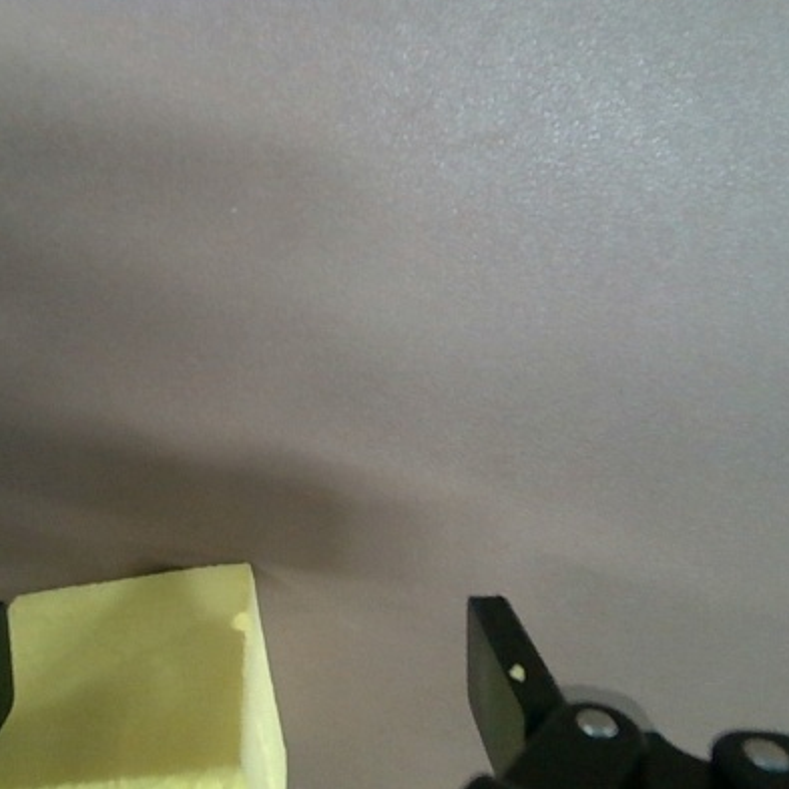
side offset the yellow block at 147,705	1.5 cm to the left.
